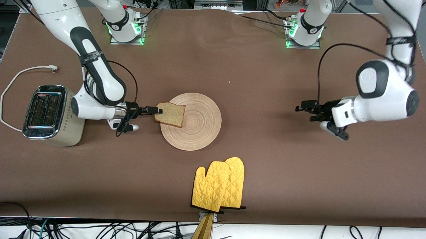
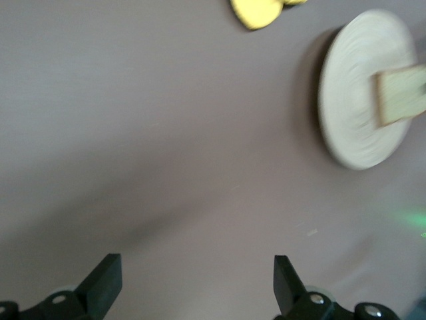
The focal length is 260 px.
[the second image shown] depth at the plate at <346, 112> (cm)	51.0
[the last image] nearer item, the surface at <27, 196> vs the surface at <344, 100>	surface at <27, 196>
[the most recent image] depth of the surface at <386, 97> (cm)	54.6
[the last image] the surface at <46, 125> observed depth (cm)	29.0
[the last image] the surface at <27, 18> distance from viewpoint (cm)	27.1
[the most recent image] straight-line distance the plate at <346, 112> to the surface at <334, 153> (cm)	8.4
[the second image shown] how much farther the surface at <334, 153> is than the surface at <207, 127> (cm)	14.7
